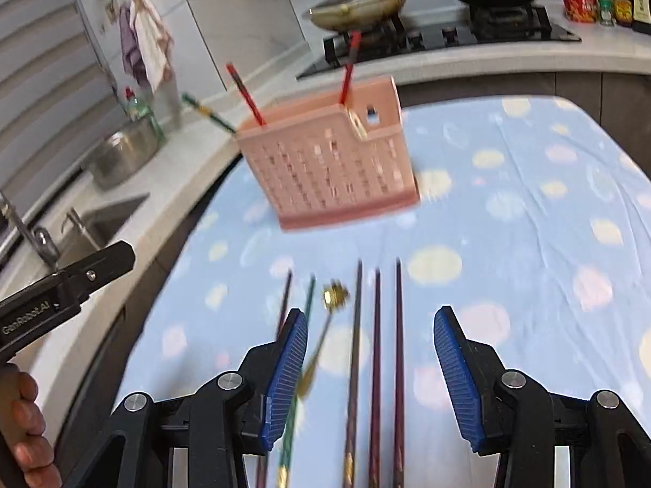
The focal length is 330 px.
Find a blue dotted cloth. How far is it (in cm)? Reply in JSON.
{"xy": [556, 253], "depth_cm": 28.6}
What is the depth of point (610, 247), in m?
0.270
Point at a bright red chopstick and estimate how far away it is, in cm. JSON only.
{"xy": [241, 86], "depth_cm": 35.6}
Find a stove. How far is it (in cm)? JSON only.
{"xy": [521, 24], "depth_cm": 70.6}
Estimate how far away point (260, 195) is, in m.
0.511
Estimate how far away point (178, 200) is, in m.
0.498
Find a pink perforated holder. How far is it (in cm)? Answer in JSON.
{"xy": [321, 169], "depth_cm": 35.8}
